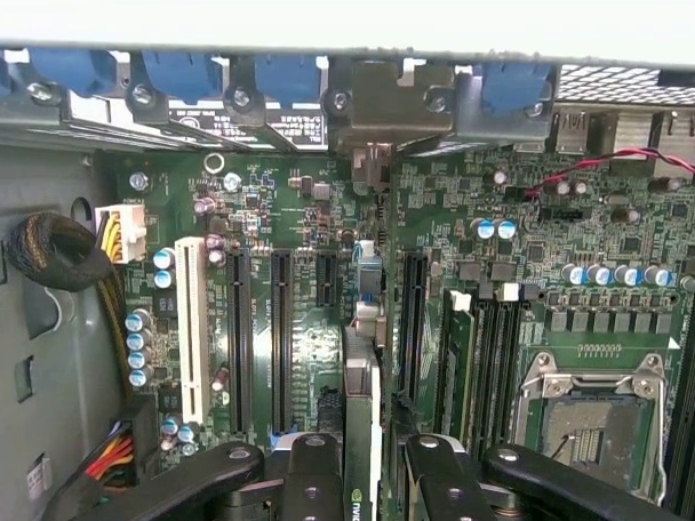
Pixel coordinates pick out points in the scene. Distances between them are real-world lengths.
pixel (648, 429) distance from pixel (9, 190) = 29.9 cm
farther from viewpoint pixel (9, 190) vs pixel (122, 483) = pixel (122, 483)
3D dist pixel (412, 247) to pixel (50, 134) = 14.5 cm
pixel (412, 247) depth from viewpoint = 21.0 cm
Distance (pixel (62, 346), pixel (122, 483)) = 7.0 cm
